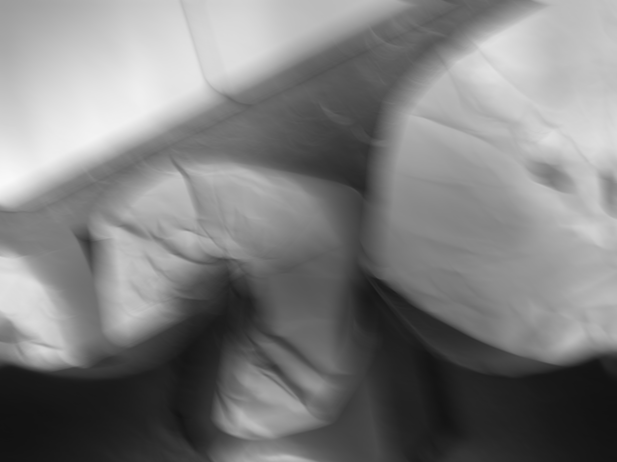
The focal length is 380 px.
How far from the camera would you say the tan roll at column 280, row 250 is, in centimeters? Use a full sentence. From where the picture was taken, the tan roll at column 280, row 250 is about 12.9 cm away.
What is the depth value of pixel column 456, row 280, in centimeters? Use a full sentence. Pixel column 456, row 280 sits 10.0 cm from the camera.
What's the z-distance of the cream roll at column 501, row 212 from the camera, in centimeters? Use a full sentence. The distance from the camera to the cream roll at column 501, row 212 is 9.1 cm.
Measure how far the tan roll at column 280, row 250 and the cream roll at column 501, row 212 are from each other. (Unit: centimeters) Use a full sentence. Taking depth into account, the tan roll at column 280, row 250 and the cream roll at column 501, row 212 are 6.9 cm apart.
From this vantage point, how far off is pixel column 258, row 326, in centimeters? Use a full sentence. Relative to the camera, pixel column 258, row 326 sits at a depth of 13.6 cm.
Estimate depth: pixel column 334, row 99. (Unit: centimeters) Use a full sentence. Pixel column 334, row 99 has a depth from the camera of 22.8 cm.
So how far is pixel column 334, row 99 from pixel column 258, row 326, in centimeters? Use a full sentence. Going straight from pixel column 334, row 99 to pixel column 258, row 326 covers 15.1 cm.
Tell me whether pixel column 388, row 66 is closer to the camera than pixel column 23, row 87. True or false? True.
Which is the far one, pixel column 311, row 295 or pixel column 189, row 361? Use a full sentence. Of pixel column 311, row 295 and pixel column 189, row 361, the one with the larger depth is pixel column 311, row 295.
